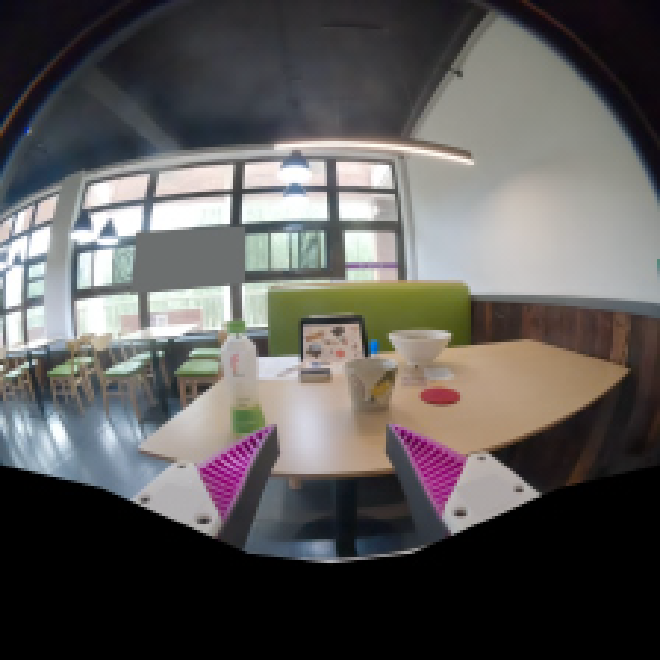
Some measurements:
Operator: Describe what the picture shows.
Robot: A gripper with two magenta-ribbed fingers faces a light wooden table holding a bottle, a patterned cup, a bowl and a few other items, with windows and more seating behind.
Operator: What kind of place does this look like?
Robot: It looks like a casual restaurant or café with tables, chairs and large windows.
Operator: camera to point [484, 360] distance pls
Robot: 2.4 feet
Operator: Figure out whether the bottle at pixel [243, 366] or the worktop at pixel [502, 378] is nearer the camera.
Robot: the bottle
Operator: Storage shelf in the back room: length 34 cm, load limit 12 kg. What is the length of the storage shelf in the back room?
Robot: The storage shelf is 34 cm long.
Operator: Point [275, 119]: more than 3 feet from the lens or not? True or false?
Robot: true
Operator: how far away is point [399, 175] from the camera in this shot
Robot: 10.6 feet
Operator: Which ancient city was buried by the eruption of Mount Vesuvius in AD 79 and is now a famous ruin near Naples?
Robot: Pompeii was buried by that eruption.
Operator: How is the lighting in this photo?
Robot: Bright daylight comes in through the windows, while the ceiling is dark.
